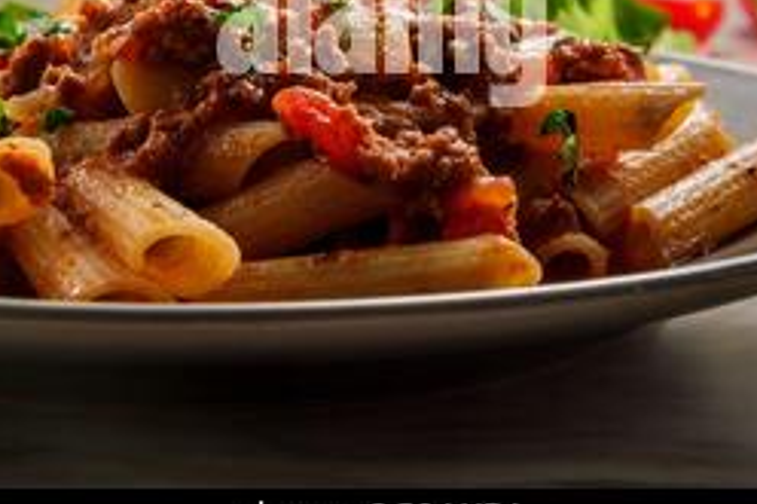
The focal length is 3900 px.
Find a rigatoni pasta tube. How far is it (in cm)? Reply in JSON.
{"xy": [386, 273], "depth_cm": 59.5}
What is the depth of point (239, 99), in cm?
60.9
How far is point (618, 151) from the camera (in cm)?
64.2
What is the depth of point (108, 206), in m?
0.60
